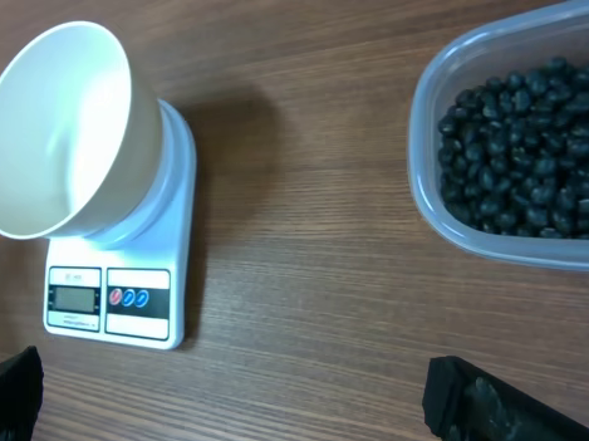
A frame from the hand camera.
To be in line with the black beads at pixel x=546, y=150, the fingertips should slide 0.145 metres to the right.
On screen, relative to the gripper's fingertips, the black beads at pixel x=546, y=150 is higher.
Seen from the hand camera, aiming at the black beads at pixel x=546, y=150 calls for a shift up.
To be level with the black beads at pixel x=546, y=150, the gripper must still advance 0.119 metres.
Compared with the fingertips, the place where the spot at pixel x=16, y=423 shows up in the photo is lower.
